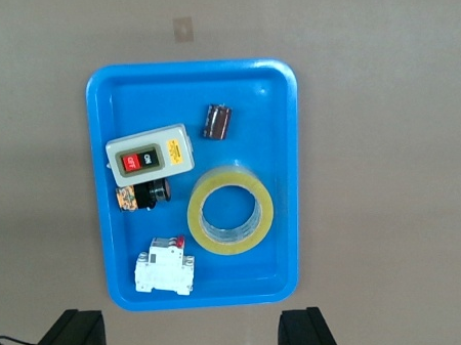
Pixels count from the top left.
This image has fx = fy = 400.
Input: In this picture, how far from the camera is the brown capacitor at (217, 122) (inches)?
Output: Around 20.0in.
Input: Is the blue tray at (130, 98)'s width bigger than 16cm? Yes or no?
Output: Yes.
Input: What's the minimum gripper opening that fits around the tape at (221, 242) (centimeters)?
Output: Around 10.9cm.
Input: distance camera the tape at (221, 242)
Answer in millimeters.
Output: Around 523mm.
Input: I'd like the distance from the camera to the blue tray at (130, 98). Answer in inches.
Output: Around 20.5in.
